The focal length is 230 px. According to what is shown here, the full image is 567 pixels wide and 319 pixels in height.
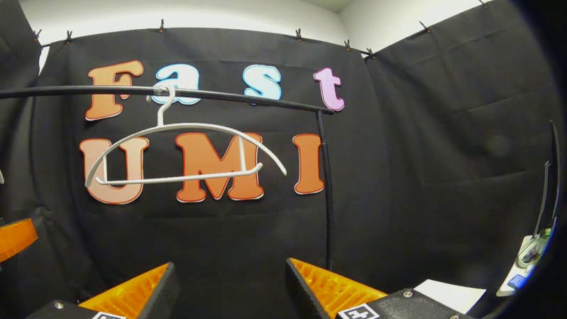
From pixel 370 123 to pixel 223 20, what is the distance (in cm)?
159.9

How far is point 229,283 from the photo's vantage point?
827 millimetres

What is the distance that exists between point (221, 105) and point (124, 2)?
59.40 inches

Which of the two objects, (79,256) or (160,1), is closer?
(79,256)

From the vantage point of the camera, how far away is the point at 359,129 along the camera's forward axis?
131.4 cm

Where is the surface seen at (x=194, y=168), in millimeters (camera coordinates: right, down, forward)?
(-353, 43, 858)

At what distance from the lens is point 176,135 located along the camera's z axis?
2.830 ft

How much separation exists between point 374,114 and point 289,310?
4.529 ft

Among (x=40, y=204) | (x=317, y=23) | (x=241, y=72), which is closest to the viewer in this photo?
(x=40, y=204)

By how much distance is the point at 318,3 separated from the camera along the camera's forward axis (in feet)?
7.40

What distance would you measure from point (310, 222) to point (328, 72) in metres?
0.99

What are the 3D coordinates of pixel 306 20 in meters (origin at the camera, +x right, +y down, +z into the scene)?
(0.387, -1.749, 2.117)

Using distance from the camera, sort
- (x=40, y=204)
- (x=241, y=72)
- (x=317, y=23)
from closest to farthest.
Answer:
(x=40, y=204) → (x=241, y=72) → (x=317, y=23)

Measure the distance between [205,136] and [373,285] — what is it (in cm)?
142.3

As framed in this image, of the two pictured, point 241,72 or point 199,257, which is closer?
point 199,257

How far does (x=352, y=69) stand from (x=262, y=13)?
1258mm

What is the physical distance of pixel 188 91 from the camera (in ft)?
1.30

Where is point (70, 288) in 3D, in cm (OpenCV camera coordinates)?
(-85.5, 67.2, 48.7)

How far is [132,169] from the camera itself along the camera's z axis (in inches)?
29.88

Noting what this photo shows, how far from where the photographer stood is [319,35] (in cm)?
212.6

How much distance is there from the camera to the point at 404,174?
128.5 cm

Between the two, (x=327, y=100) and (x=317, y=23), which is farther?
(x=317, y=23)

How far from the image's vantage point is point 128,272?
2.234ft
